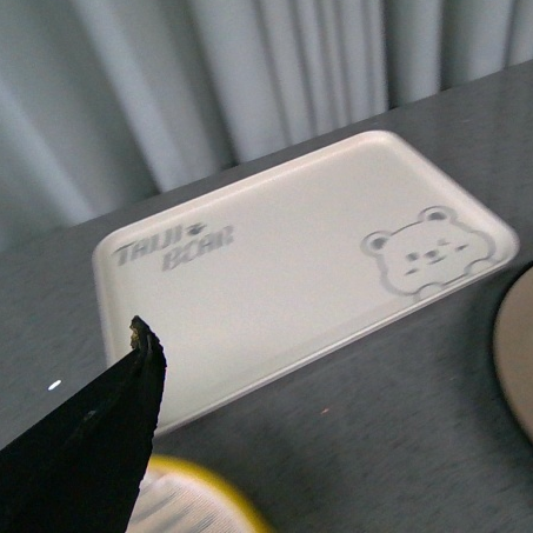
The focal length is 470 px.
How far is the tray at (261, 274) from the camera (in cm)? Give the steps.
Physical span ≈ 39.3 cm
Opposite edges: (106, 348), (450, 179)
Span in pixels = √((450 - 106)² + (348 - 179)²) = 383 px
Depth = focal length · physical span / span in pixels = 470 · 39.3 / 383 = 48.2 cm
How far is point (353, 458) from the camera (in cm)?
32.7
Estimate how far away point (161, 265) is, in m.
0.510
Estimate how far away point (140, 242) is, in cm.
54.5
